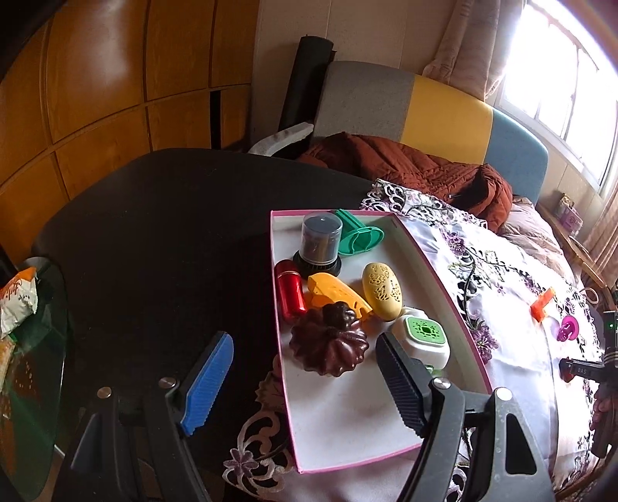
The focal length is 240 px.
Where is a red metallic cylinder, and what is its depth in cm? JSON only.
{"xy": [290, 292], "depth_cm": 22.6}
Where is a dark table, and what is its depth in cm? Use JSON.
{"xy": [155, 239], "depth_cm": 30.1}
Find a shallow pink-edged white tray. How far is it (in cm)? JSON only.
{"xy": [348, 436], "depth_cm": 15.4}
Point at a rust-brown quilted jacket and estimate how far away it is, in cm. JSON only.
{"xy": [406, 166], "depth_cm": 67.5}
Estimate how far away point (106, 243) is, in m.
0.288
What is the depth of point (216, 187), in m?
0.413
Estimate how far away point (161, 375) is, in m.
0.177
